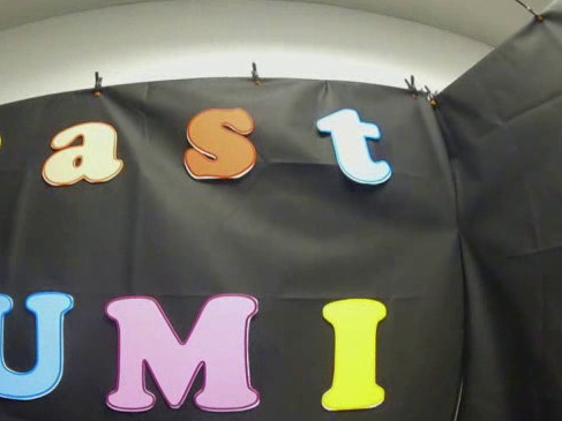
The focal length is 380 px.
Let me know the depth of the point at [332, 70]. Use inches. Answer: 53.9 in
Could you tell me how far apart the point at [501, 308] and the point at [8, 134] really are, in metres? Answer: 1.506 m
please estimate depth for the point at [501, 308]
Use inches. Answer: 31.2 in
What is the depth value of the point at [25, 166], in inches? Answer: 35.8 in
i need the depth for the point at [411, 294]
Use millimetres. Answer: 892 mm
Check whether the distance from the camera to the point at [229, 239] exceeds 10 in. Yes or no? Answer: Yes
